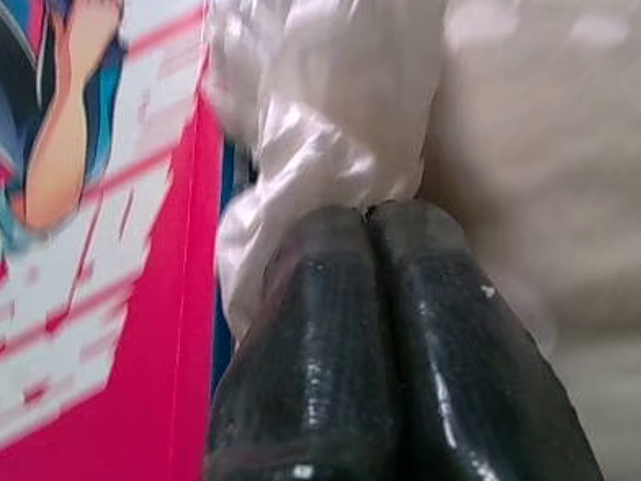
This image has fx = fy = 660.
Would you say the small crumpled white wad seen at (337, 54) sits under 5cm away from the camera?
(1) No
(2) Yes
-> 1
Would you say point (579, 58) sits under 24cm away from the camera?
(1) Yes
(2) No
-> 1
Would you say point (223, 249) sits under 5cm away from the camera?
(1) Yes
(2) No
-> 2
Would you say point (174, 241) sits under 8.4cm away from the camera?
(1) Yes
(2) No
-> 2
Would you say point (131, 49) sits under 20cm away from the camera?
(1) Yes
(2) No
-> 1
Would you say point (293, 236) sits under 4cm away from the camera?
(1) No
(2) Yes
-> 1
